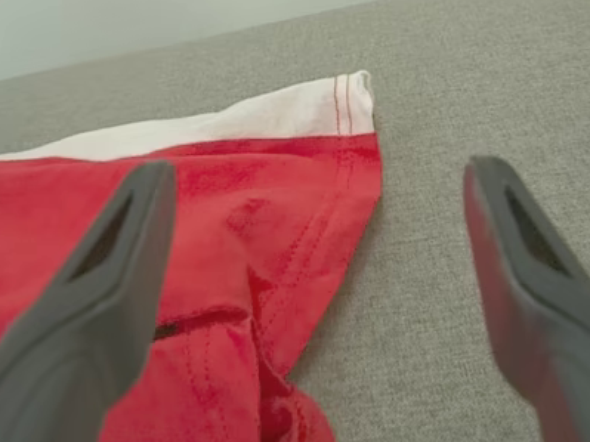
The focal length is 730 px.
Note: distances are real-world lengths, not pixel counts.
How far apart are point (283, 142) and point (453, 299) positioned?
0.301 feet

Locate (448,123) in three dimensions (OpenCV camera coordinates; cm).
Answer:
(6.5, -4.1, 29.7)

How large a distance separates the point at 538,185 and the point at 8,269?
0.603 ft

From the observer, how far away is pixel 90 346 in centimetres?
8.5

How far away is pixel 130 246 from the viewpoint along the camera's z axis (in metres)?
0.095

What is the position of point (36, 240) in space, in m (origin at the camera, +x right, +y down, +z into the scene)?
(-0.088, 0.006, 0.254)

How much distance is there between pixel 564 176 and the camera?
255 mm

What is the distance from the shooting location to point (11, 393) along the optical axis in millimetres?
74

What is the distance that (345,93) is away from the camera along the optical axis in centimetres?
28.9

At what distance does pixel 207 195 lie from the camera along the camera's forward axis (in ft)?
0.833

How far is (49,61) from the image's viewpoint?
0.668 metres

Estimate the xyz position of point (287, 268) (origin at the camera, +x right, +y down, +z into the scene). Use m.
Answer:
(-0.002, 0.014, 0.219)

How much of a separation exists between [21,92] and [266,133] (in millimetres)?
226

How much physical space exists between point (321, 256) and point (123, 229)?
0.427 feet

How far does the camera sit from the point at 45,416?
7.4cm

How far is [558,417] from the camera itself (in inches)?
2.88

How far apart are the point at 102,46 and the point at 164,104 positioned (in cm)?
31.9
